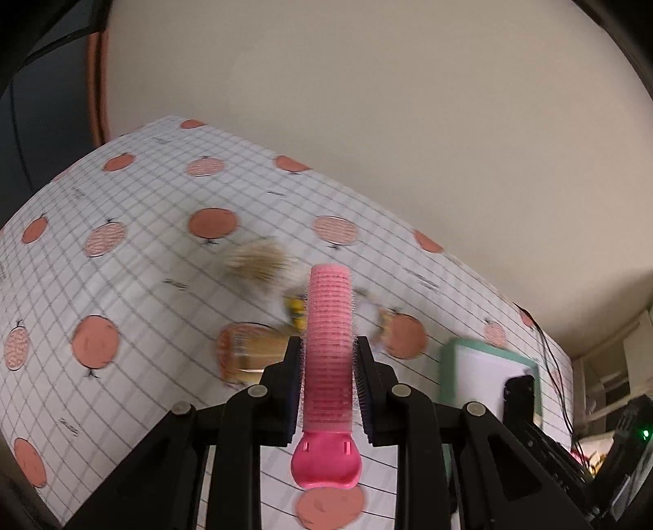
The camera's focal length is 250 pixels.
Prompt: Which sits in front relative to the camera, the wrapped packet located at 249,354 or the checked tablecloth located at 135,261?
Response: the wrapped packet

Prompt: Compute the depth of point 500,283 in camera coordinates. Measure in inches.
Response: About 18.3 in from the camera.

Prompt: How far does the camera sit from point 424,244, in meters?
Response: Roughly 0.419 m from the viewpoint.

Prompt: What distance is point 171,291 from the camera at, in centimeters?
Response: Somewhere near 24.2 cm.

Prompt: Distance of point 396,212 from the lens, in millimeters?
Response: 469 mm.

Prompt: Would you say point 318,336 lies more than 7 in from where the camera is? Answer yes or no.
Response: no

